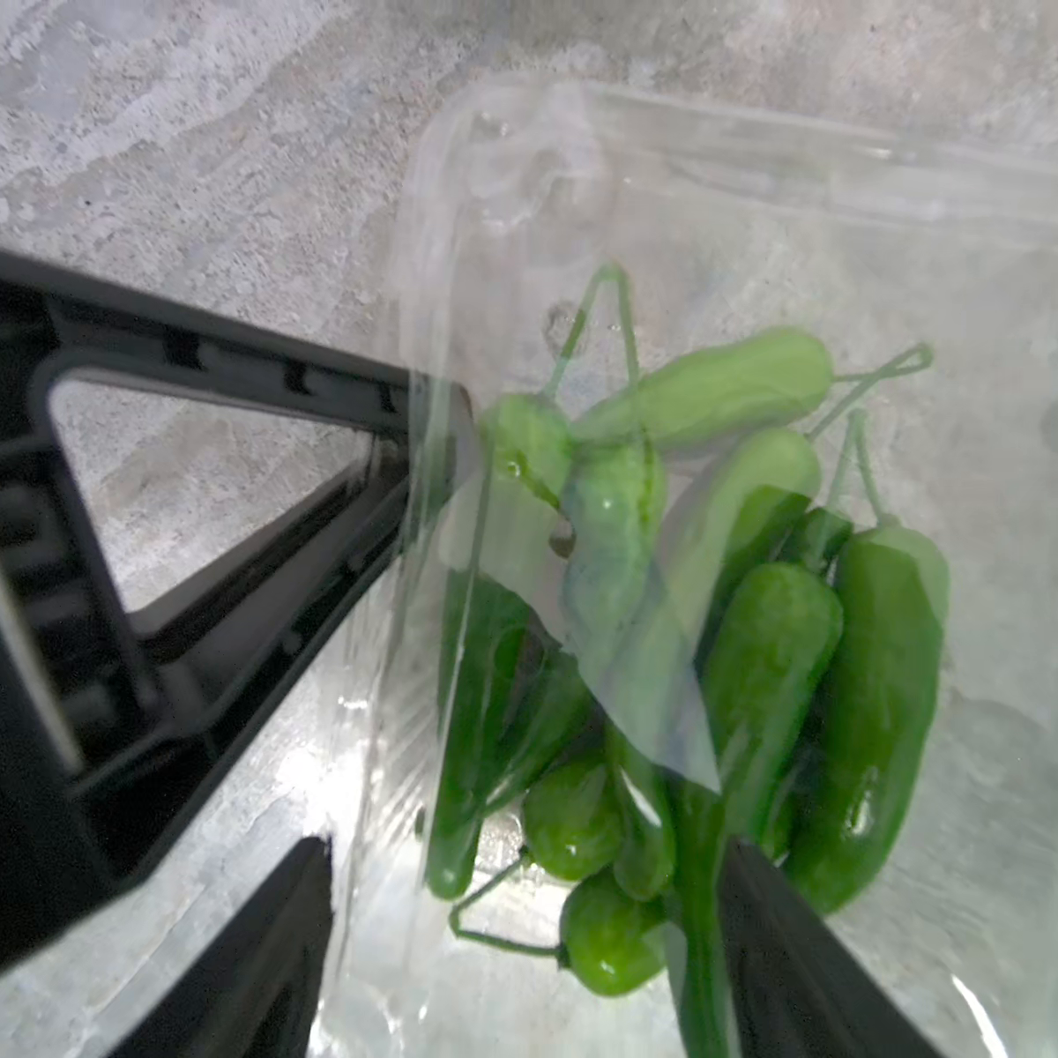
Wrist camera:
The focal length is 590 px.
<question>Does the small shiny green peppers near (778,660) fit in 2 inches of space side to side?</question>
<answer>Yes.</answer>
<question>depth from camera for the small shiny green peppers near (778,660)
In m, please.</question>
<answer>About 0.121 metres.</answer>
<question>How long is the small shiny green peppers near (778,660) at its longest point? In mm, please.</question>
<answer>About 43 millimetres.</answer>
